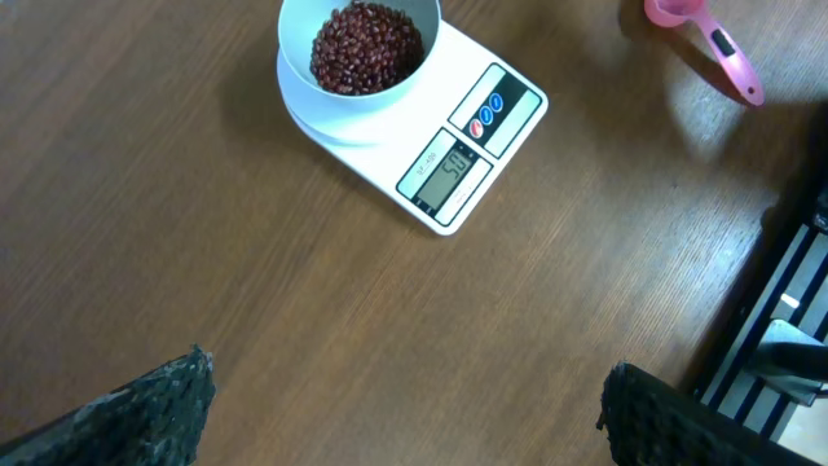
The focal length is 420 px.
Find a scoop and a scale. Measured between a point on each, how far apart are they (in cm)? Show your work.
Scoop: pixel (729, 53), depth ≈ 35.4 cm
Scale: pixel (430, 146), depth ≈ 35.4 cm
Offset in the image plane ≈ 26.7 cm
Depth offset = 35.4 - 35.4 = 0.0 cm
Total distance = √(offset in the image plane² + depth offset²) = √(26.7² + 0.0²) = 26.7 cm
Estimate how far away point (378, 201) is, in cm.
37.2
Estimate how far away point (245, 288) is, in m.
0.367
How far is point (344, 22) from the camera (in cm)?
34.7
